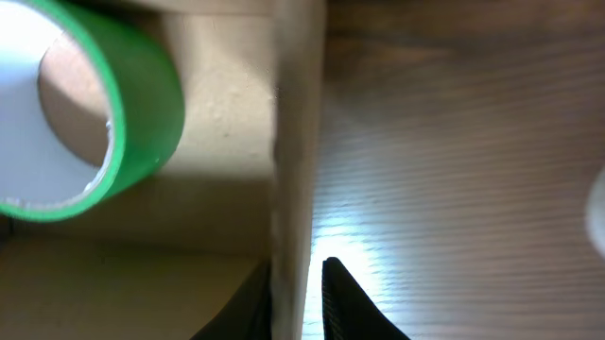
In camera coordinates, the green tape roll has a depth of 14.1 centimeters.
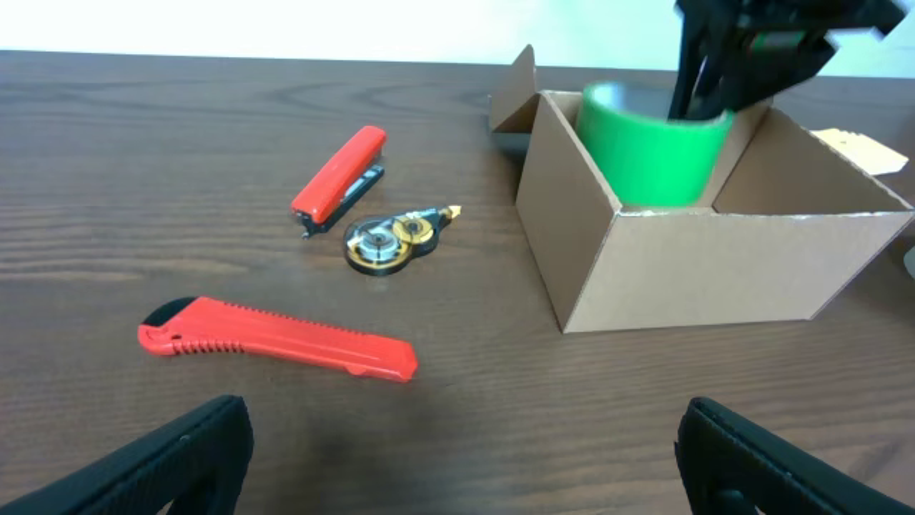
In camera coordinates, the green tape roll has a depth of 27.3 centimeters.
